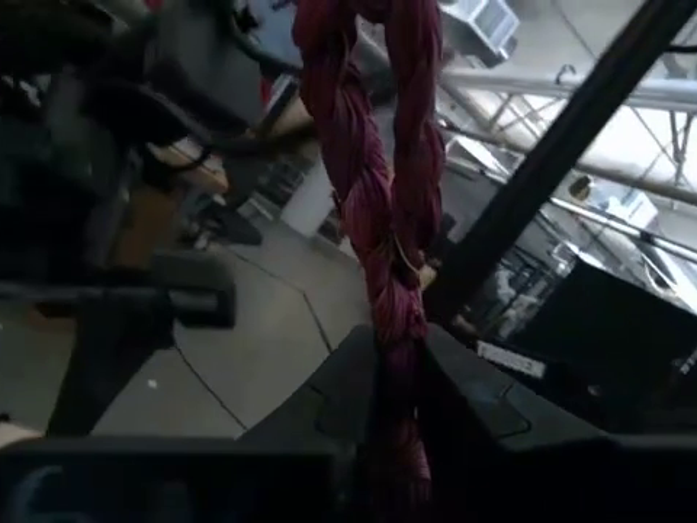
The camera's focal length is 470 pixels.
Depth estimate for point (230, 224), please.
3.674 m
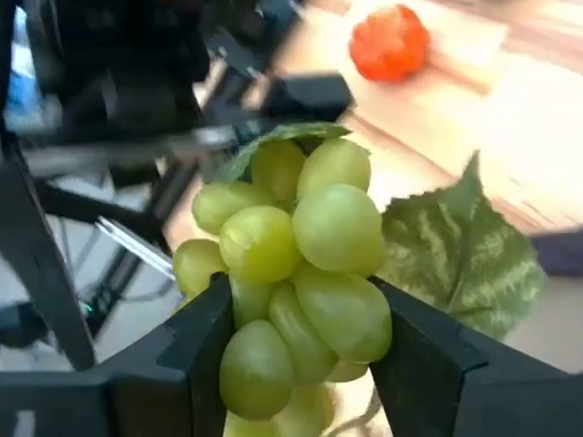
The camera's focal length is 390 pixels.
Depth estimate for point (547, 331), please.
0.292 m
